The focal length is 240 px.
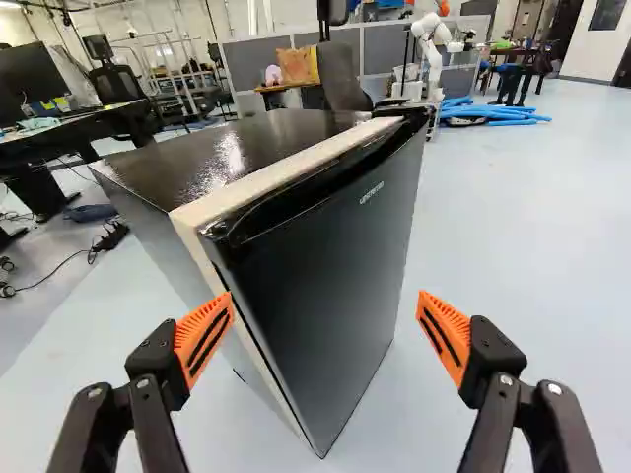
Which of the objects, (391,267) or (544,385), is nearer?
(544,385)

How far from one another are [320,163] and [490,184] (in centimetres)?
208.0

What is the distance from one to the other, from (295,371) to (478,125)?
400.9cm

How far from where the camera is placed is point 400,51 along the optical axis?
10.390ft

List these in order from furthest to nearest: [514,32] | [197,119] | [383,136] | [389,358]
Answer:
[514,32] > [197,119] > [389,358] > [383,136]

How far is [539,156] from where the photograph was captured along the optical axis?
2214 millimetres

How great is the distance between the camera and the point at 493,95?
170.04 inches

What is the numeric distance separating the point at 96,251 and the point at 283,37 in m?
2.713

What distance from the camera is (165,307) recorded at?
1.122 meters

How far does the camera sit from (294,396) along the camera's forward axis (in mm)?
379

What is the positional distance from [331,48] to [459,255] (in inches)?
52.62

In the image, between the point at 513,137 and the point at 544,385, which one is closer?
the point at 544,385

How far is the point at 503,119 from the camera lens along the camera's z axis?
10.140 ft

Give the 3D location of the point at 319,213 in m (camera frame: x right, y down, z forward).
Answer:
(-0.006, -0.038, 0.266)

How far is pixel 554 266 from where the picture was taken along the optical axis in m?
1.138

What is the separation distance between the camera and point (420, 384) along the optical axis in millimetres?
775

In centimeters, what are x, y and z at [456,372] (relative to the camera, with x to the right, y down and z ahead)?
(7.1, 6.8, 12.7)

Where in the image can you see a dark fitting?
(404, 114)
